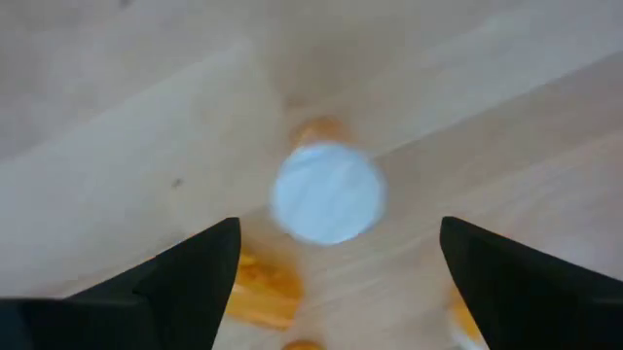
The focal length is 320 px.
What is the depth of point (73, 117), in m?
0.179
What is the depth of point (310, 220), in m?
0.134
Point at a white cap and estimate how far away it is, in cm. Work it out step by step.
Location: (329, 186)
Edges: (273, 193), (384, 193)
Apparent span = 384 - 273 = 111 px
Physical span ≈ 4.7 cm
Distance from the camera = focal length · physical span / apparent span = 320 · 4.7 / 111 = 13.5 cm
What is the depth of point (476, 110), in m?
0.187
